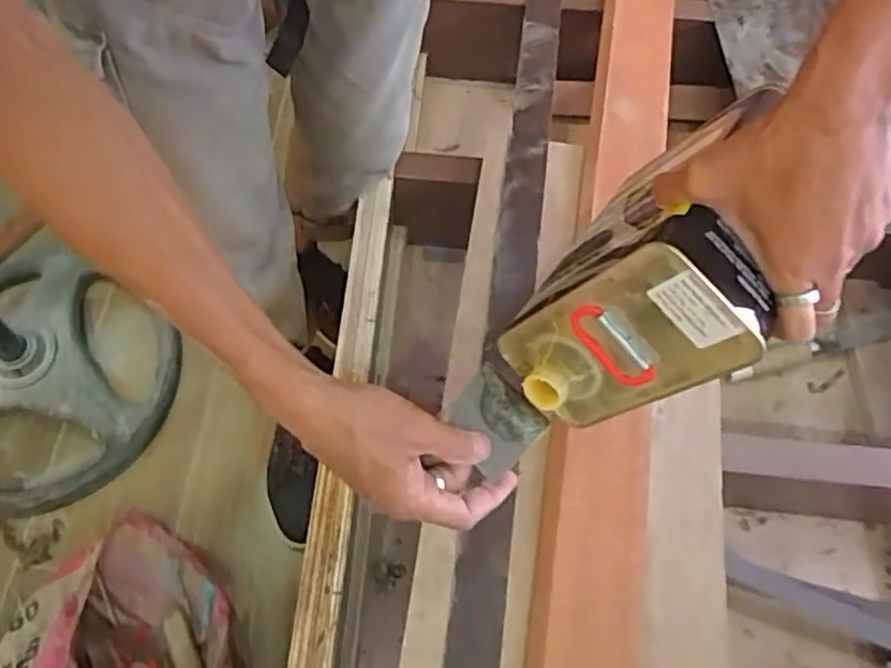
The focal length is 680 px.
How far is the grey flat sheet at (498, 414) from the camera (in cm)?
46.0
